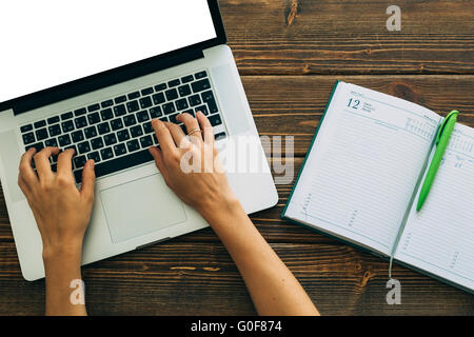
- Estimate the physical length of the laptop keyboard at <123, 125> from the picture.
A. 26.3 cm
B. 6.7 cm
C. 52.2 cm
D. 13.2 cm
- A
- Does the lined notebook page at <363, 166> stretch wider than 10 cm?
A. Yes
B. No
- A
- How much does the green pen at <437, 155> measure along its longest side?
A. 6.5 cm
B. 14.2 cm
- B
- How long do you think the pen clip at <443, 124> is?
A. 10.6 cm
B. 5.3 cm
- B
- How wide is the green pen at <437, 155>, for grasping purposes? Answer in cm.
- 1.2 cm
